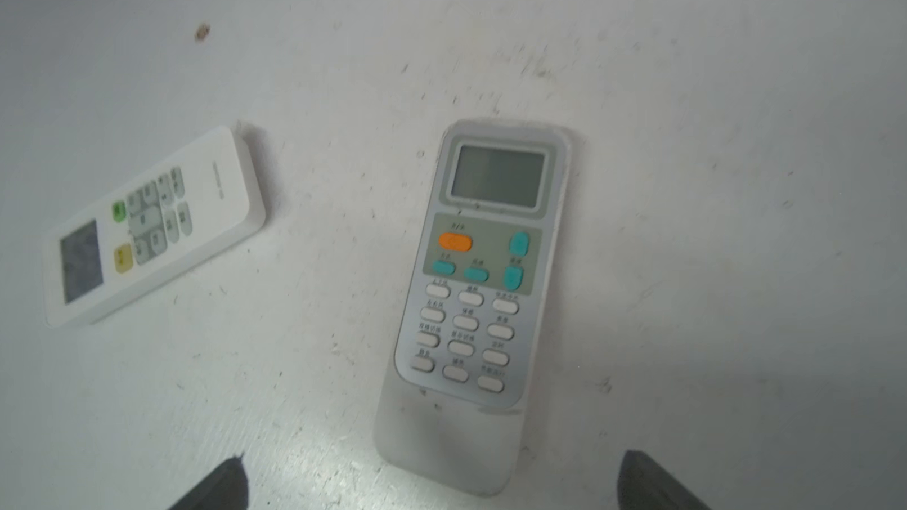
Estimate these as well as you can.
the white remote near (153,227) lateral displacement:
left: 5.4 inches
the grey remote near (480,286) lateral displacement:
right: 1.0 inches
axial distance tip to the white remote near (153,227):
4.8 inches
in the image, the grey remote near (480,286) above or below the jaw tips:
above
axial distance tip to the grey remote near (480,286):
2.5 inches
